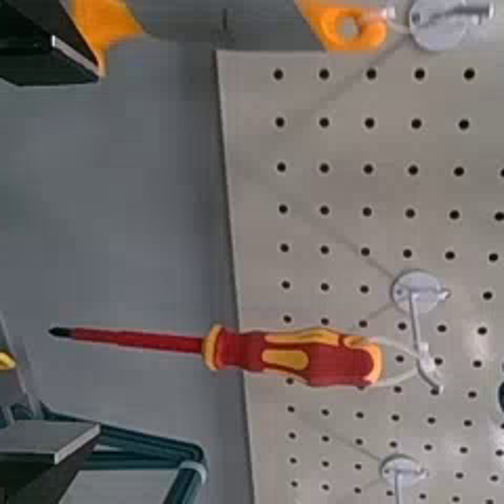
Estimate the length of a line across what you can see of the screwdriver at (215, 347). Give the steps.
Real span ≈ 2.5 cm
Opposite edges: (215, 370), (216, 326)
Apparent span = √((216 - 215)² + (370 - 326)²) = 44 px
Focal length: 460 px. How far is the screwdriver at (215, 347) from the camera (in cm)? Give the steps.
Distance = focal length · real span / apparent span = 460 · 2.5 / 44 = 26.1 cm
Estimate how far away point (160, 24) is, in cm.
20.5
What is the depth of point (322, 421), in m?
0.381
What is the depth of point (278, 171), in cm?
30.5
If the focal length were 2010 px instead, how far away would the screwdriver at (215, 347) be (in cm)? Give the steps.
Distance = focal length · real span / apparent span = 2010 · 2.5 / 44 = 114.2 cm
